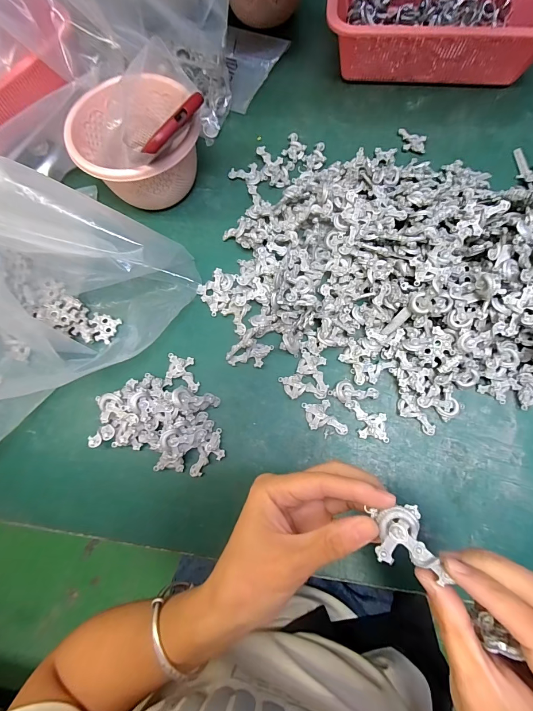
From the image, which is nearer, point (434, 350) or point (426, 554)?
point (426, 554)

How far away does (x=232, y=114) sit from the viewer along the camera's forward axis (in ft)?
1.541

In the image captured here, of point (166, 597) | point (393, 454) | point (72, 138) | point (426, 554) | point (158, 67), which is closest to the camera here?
point (426, 554)

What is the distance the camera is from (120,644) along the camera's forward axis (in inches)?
9.61

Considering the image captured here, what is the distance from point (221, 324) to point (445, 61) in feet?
1.650

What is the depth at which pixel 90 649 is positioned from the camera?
10.02 inches

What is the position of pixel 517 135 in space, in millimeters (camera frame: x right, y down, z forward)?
(345, -302, 440)

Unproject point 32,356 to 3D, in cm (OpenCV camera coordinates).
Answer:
(-27.2, 0.1, 37.3)

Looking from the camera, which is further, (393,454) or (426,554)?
(393,454)

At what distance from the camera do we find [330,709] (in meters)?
0.237

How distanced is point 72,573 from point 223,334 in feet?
3.431

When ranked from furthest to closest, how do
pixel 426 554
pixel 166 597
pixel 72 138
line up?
pixel 72 138 → pixel 166 597 → pixel 426 554

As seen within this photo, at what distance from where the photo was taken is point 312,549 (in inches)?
7.01

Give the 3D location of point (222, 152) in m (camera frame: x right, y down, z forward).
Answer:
(-0.062, -0.286, 0.451)

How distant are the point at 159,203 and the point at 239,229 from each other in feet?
0.364

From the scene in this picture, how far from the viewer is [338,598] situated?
374mm

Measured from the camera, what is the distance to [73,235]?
293 mm

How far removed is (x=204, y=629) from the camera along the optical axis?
0.188 m

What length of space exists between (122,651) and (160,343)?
0.882 ft

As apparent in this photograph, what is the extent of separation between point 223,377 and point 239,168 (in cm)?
28.8

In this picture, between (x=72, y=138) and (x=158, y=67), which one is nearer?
(x=72, y=138)

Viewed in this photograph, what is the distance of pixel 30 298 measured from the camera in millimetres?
376

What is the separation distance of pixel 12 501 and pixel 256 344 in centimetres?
31.0
